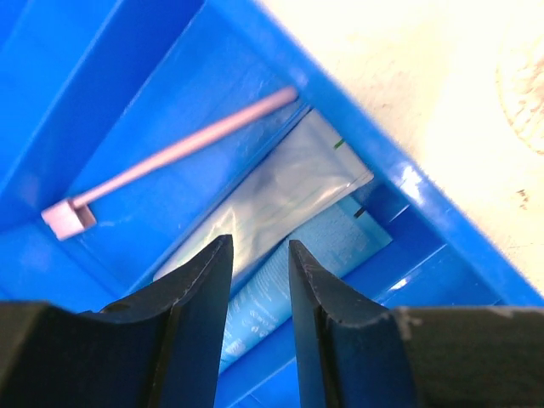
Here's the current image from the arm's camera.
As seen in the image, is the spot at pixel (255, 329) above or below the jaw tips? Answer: below
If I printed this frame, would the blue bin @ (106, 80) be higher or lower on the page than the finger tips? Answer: higher
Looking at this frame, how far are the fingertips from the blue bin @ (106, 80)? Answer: 4.7 in
